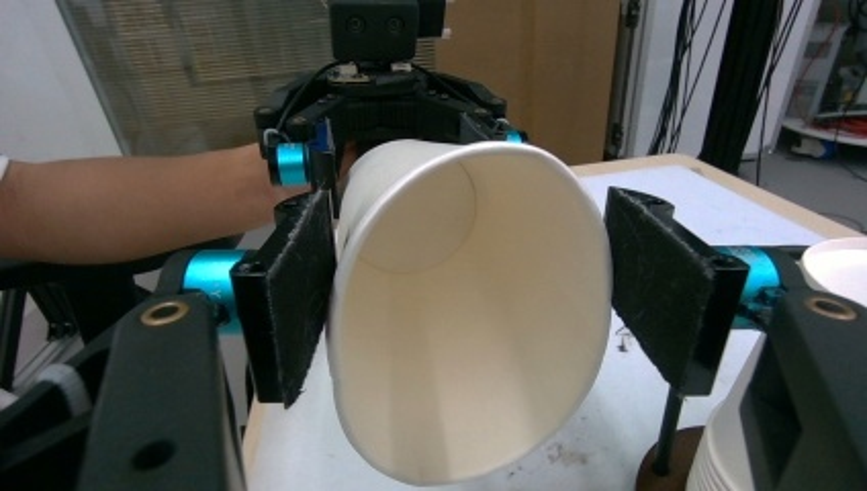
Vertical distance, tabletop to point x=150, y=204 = 0.107 m
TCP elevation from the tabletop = 0.165 m
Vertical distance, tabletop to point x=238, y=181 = 0.118 m
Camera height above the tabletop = 0.225 m
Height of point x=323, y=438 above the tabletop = 0.000 m
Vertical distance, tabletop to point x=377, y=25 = 0.217 m
